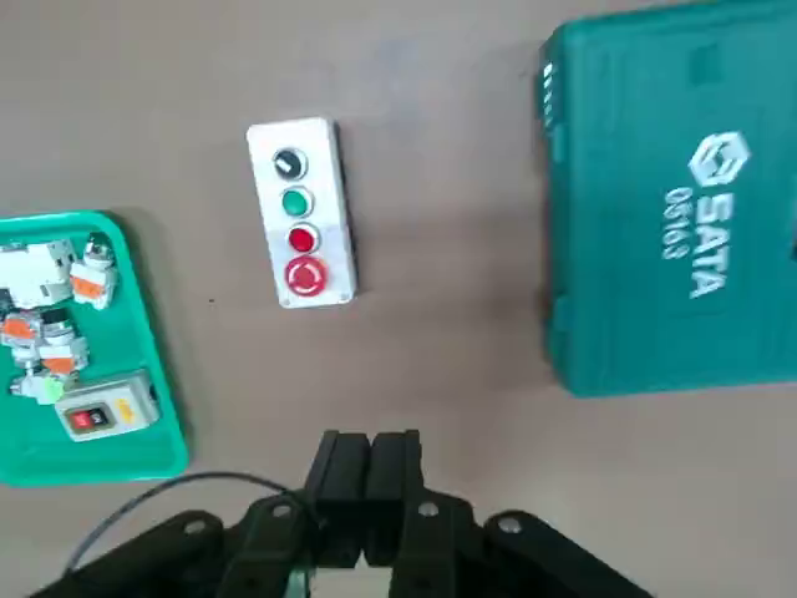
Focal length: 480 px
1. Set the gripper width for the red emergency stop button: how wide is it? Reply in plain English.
Roughly 4.0 centimetres.
